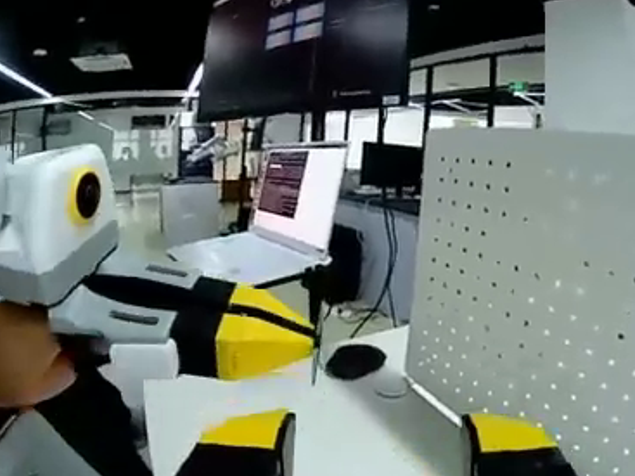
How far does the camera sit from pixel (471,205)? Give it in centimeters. approx. 38.3 centimeters
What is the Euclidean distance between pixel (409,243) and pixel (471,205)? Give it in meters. approx. 2.007 meters
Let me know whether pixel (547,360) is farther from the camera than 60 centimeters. no
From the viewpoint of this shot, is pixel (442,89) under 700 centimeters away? yes
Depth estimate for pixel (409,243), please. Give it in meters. approx. 2.343 meters
